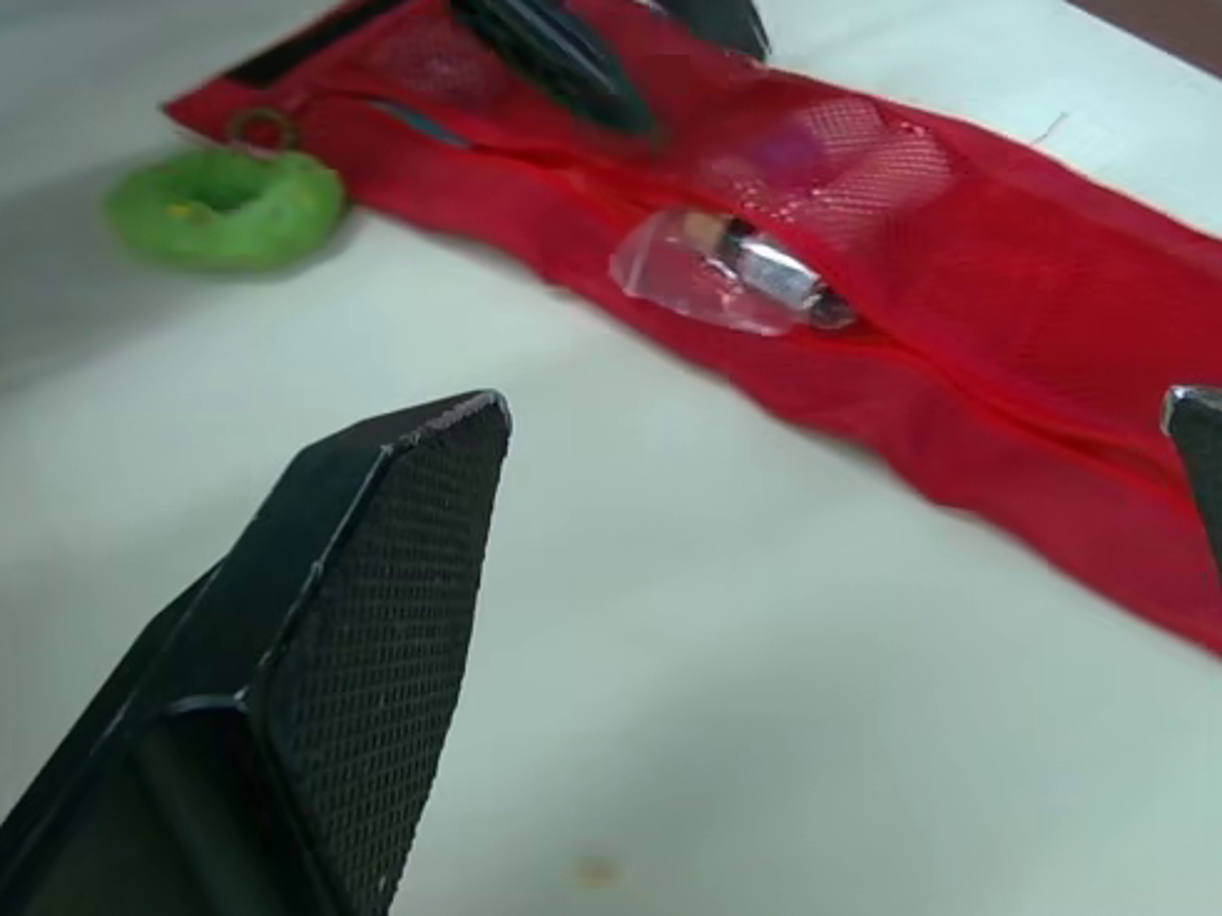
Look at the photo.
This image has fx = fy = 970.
Input: What length does the green plush toy near (x=212, y=210) have?
Output: approx. 81mm
